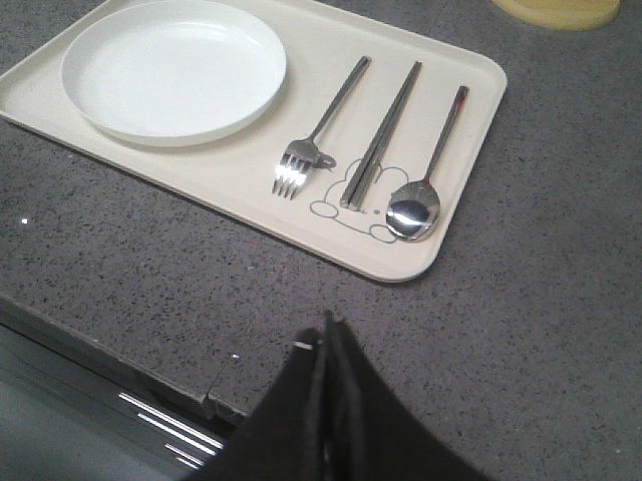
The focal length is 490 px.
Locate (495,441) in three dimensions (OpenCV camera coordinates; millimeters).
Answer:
(98, 117, 275)

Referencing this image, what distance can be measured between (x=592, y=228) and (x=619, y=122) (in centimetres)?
13.2

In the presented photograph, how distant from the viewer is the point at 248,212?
1.163 feet

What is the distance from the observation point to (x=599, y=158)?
407mm

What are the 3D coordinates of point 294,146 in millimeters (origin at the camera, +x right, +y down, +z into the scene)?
(-18, -63, 378)

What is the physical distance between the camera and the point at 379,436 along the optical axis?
0.071 metres

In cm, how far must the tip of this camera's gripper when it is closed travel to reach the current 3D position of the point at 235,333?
19.6

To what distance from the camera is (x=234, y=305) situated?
314 millimetres

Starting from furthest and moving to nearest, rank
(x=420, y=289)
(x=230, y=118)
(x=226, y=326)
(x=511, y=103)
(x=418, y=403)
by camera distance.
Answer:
(x=511, y=103) > (x=230, y=118) > (x=420, y=289) > (x=226, y=326) > (x=418, y=403)

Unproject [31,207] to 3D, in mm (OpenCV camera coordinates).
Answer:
(-200, -15, 349)

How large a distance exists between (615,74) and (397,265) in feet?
1.050

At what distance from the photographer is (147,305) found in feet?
1.018

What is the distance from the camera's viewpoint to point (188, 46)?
0.456 metres

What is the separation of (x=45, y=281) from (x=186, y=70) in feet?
0.713

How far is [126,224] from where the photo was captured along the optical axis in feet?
1.130

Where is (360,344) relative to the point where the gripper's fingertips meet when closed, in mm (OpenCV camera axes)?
(23, 39, 187)

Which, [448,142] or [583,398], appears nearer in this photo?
[583,398]

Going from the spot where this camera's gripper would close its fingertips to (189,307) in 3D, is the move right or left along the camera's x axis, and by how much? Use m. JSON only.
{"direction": "left", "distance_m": 0.084}

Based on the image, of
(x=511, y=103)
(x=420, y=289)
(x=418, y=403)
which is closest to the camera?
(x=418, y=403)

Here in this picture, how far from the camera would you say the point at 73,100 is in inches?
15.60

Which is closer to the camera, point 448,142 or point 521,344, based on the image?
point 521,344

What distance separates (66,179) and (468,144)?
312 mm

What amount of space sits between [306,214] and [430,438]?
0.290m

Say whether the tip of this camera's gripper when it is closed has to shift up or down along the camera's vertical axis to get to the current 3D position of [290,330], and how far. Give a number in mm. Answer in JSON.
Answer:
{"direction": "down", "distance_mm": 31}

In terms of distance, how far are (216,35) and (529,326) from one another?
0.366 meters

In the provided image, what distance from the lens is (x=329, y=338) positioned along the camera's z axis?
10.7cm

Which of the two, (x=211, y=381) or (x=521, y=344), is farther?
(x=521, y=344)
